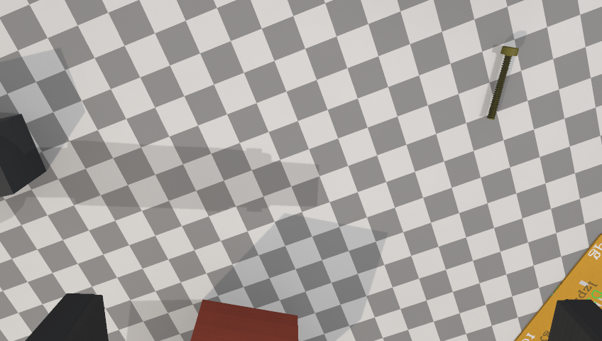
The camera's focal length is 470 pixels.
* **end effector lateral offset to the bolt @ column 502, row 78 (m; use signs: + is right):** 0.068
* **Image up/down needed from the gripper's centerline for the bolt @ column 502, row 78:** up
* **the point at column 253, row 187 distance (gripper tips) (m):** 0.089
* **the point at column 494, row 1 along-axis distance ahead of gripper (m):** 0.085
* **the point at column 494, row 1 left or right of hand:** right
* **approach-axis distance from the fingertips to the bolt @ column 502, row 78 (m):** 0.082
* **the card @ column 570, row 287 L-R distance from jaws (m; use signs: + is right):** 0.113
